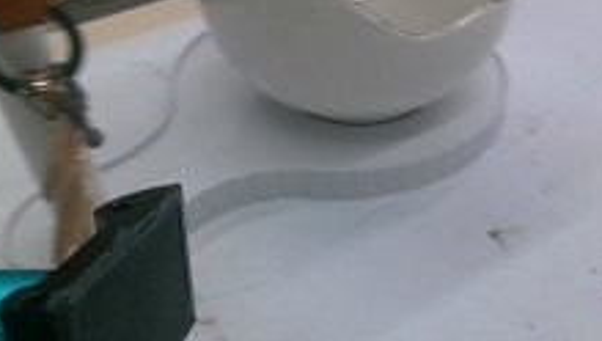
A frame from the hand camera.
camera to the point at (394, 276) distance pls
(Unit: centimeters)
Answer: 21.6 centimeters.
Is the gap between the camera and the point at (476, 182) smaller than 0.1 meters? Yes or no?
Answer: No.
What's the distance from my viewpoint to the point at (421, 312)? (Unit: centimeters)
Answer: 20.2 centimeters.
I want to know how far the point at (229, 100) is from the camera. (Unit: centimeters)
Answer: 28.8 centimeters.
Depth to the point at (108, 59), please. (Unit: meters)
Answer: 0.346 meters.
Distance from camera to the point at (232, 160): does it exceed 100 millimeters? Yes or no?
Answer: Yes.
